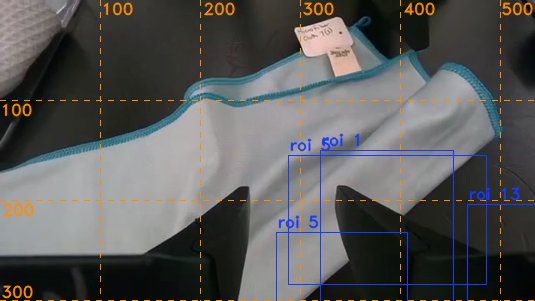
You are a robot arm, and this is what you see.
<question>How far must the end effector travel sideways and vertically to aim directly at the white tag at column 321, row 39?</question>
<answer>Right by 0.038 metres, then up by 0.069 metres</answer>
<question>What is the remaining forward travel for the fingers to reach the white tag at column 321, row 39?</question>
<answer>0.183 metres</answer>
